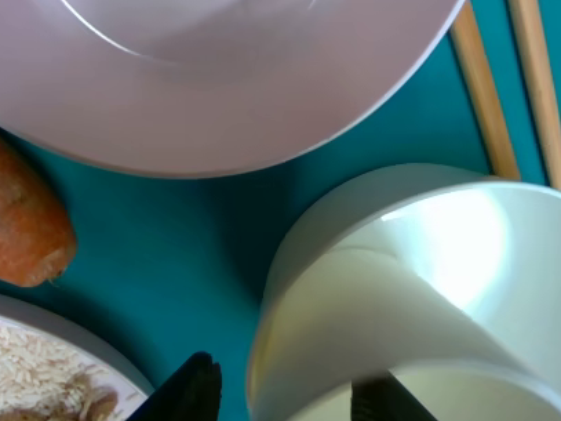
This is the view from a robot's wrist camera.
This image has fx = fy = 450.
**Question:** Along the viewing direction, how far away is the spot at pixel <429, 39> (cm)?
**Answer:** 8.8 cm

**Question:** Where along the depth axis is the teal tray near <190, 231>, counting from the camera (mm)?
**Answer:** 154 mm

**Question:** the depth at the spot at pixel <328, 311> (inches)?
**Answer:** 4.3 in

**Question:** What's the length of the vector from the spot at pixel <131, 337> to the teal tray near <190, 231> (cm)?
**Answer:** 5.1 cm

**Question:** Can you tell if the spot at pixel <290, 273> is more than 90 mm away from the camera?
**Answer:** Yep

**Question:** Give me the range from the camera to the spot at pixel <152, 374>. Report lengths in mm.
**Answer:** 178 mm

